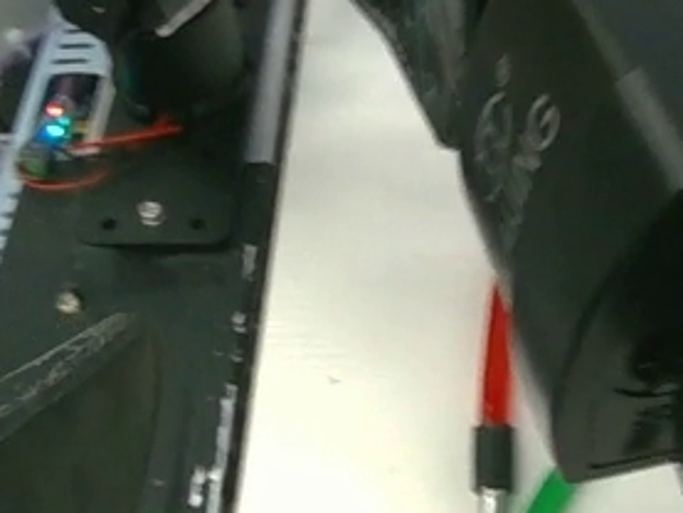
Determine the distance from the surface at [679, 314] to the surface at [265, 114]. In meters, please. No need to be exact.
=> 0.43 m
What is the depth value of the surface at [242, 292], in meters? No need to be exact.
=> 0.47 m
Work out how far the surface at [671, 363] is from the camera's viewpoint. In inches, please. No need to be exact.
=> 4 in
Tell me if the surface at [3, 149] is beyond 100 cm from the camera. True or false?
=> False
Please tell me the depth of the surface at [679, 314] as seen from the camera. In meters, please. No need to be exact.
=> 0.11 m
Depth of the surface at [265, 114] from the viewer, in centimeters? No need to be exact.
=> 53 cm
